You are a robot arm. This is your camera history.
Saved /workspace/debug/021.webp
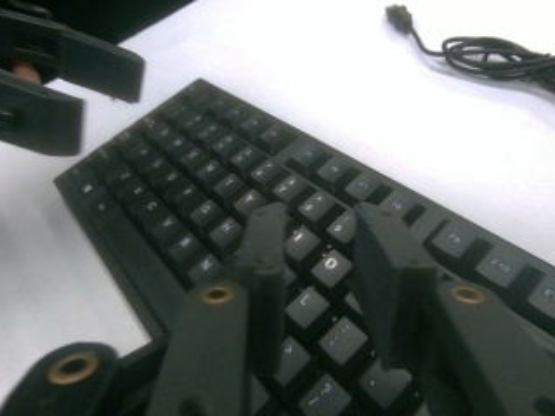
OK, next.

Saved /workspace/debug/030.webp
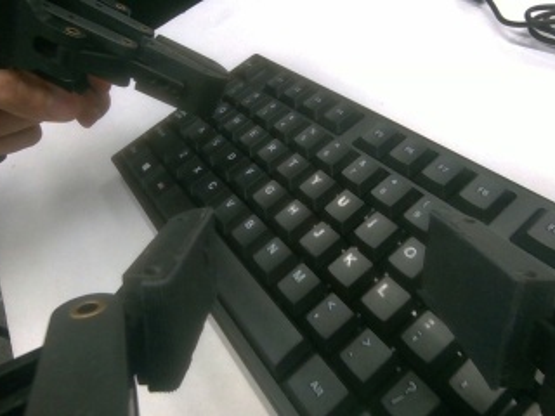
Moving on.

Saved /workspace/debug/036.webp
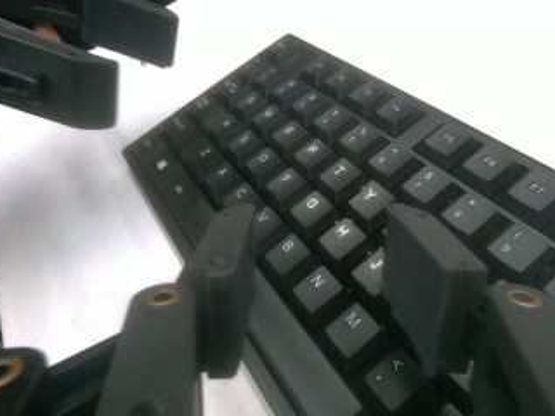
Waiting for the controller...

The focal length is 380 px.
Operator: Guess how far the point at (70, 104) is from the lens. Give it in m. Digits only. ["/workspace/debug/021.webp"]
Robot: 0.116
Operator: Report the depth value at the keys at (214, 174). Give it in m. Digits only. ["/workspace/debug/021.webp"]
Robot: 0.210
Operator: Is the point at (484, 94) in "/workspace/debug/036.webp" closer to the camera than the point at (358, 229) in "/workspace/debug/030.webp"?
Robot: No.
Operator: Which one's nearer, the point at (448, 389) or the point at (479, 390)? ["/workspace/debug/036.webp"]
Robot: point at (479, 390)
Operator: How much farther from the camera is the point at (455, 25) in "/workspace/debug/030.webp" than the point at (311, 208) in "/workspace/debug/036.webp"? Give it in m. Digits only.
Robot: 0.110
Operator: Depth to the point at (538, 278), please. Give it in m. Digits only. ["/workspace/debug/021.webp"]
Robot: 0.131
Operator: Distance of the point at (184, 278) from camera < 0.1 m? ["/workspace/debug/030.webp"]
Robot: Yes.
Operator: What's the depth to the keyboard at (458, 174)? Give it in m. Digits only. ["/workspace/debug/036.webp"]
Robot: 0.142
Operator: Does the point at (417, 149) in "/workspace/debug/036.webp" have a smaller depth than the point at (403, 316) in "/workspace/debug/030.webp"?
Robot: No.
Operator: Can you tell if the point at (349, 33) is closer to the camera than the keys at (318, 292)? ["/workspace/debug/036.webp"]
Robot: No.
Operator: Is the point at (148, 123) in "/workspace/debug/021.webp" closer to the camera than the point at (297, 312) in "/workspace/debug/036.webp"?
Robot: No.
